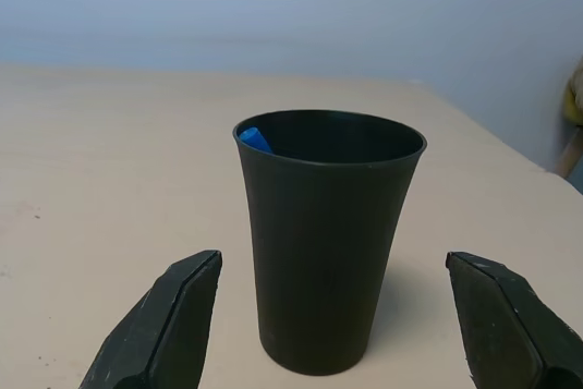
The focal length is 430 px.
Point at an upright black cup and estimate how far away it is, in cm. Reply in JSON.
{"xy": [319, 252], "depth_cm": 17.2}
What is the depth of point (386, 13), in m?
1.21
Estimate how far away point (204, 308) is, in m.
0.11
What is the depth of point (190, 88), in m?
0.82
